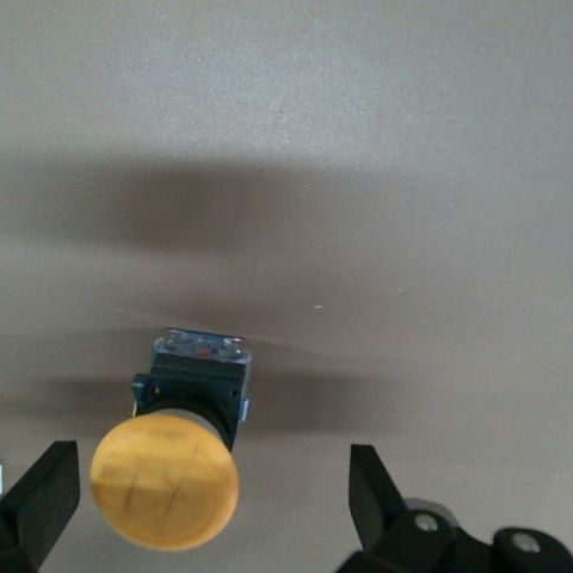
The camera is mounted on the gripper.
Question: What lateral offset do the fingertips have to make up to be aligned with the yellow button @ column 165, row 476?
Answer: Left by 1.0cm.

